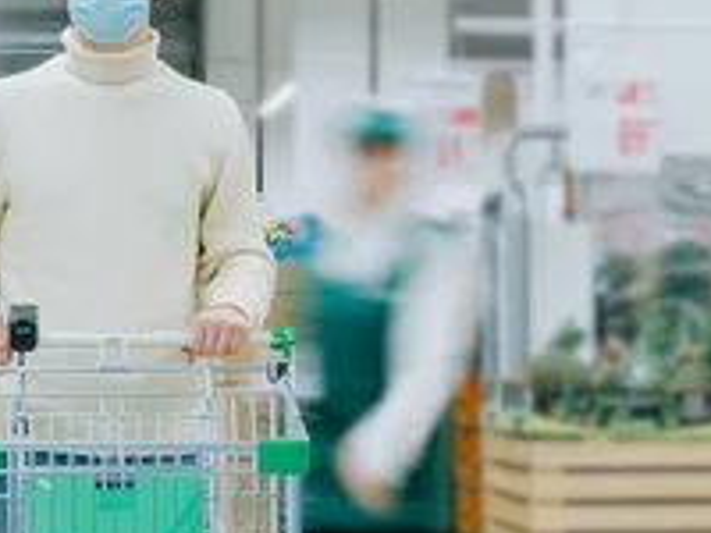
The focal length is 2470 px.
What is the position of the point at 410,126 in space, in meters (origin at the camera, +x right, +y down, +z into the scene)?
(0.02, -0.05, 0.82)

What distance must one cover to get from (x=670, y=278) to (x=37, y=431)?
10.8 m

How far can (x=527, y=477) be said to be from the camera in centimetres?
915

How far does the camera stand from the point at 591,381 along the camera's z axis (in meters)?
9.16

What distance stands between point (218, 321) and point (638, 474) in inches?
340

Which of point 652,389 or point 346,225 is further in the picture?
point 652,389

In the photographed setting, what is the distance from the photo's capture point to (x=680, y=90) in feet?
41.6

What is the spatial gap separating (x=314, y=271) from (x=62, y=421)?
1.61ft

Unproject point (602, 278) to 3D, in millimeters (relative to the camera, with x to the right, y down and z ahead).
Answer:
(1135, 56, 11550)

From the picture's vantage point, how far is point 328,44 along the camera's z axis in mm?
17040

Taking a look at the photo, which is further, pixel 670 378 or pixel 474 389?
pixel 474 389

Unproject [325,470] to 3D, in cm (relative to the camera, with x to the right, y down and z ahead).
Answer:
(-3, 19, 226)

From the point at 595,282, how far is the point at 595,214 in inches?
12.4

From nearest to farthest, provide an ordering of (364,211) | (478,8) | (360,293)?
(364,211)
(360,293)
(478,8)

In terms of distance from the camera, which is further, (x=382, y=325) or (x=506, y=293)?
(x=506, y=293)

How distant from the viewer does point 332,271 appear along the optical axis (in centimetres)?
110

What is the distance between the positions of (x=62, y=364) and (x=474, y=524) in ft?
35.2

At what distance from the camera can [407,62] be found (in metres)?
17.7

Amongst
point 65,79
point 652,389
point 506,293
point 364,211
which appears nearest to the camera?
point 65,79

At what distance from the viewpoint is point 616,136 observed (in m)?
11.8

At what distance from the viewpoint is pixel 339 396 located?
7.78 feet

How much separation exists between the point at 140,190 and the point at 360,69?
1730 centimetres

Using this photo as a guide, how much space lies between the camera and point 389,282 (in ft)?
4.45
